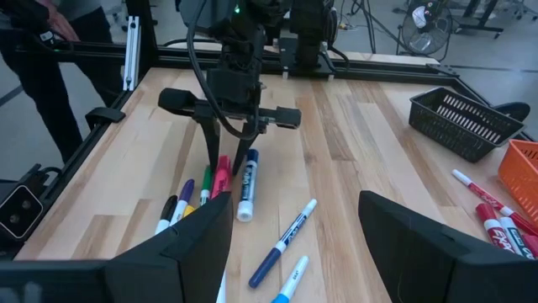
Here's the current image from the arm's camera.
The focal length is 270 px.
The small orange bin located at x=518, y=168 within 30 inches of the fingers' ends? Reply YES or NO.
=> YES
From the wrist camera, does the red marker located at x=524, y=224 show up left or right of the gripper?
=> With the gripper as reference, the red marker located at x=524, y=224 sits to the right.
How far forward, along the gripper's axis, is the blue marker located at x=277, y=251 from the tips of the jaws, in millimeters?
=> The blue marker located at x=277, y=251 lies ahead of the gripper tips, along the gripper axis, by 143 millimeters.
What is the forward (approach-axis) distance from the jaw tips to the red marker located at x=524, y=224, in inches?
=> Projected onto the approach axis, the distance from the fingertips to the red marker located at x=524, y=224 comes to 7.9 inches.
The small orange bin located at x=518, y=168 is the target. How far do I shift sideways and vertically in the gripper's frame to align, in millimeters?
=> To line the gripper up with the small orange bin located at x=518, y=168 in its own frame, it should move 343 millimeters right and 101 millimeters down.
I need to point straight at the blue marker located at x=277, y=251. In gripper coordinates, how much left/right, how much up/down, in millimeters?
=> To center the blue marker located at x=277, y=251 on the tool axis, the gripper moves 2 millimeters left and 148 millimeters down.
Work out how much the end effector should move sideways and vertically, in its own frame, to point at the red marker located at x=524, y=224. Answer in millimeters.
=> Aligning the claw with the red marker located at x=524, y=224 in the tool frame takes 319 millimeters right and 155 millimeters down.
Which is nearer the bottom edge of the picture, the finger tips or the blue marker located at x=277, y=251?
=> The blue marker located at x=277, y=251 is closer to the bottom edge than the finger tips.
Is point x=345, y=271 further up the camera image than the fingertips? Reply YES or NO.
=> NO.
